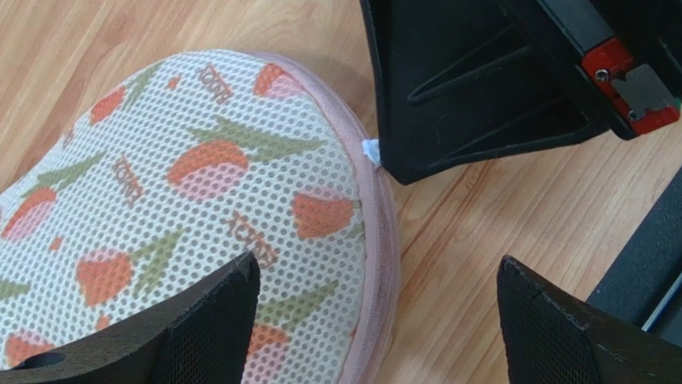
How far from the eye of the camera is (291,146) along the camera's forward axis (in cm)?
18.0

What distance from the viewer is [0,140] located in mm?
299

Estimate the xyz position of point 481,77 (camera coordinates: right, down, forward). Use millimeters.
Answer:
(34, -28, 123)

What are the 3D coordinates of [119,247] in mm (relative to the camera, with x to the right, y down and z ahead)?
(-79, 20, 189)

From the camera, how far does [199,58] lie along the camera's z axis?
20.6cm

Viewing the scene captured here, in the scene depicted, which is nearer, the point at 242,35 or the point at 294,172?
the point at 294,172

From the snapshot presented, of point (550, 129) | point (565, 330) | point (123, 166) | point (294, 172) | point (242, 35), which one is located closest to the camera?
point (565, 330)

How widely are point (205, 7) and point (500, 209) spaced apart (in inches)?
6.87

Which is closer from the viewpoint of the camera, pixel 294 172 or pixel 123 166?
pixel 294 172

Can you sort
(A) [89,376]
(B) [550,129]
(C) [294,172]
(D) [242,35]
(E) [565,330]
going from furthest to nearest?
(D) [242,35]
(C) [294,172]
(B) [550,129]
(E) [565,330]
(A) [89,376]

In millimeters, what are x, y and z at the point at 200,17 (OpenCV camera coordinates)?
(-69, -86, 262)

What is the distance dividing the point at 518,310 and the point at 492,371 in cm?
8.8

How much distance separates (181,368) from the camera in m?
0.094

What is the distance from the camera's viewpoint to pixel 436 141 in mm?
149

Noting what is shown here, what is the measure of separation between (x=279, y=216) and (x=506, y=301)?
81mm

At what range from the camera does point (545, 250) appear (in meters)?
0.195

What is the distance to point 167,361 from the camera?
0.089 metres

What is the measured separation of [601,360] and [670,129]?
146mm

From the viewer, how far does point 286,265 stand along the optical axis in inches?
6.87

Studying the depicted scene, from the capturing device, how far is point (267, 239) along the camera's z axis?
0.176 metres

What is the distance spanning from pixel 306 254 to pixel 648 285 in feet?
0.418

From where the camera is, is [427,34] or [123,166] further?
[123,166]

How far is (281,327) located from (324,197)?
0.046 m
